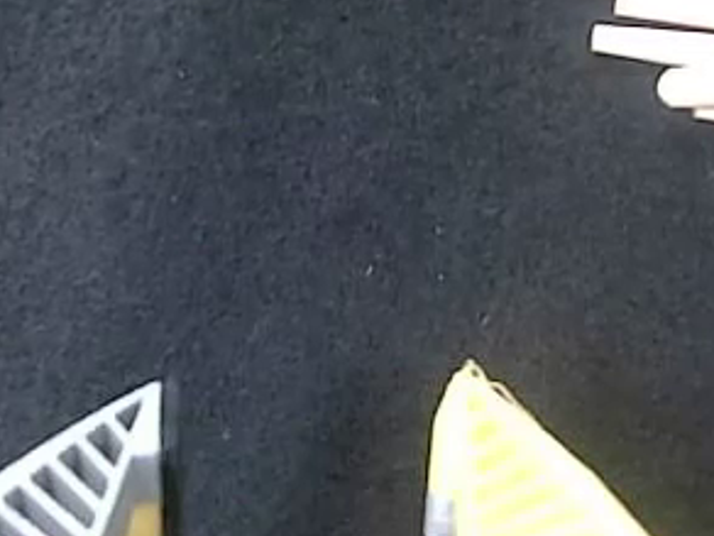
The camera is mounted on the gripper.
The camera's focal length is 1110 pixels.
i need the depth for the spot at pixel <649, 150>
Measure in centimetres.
16.8 cm

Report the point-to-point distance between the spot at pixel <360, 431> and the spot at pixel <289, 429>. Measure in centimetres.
1.0 cm

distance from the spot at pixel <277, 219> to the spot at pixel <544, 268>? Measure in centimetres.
3.9 cm

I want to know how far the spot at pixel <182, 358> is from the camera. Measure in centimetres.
16.1 cm

